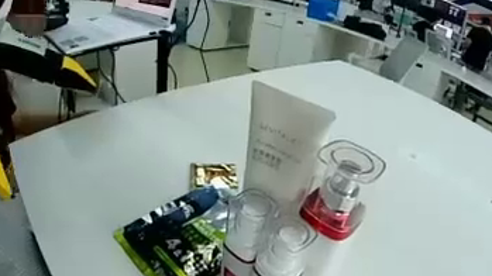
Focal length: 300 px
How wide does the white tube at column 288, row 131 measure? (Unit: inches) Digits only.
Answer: 1.9
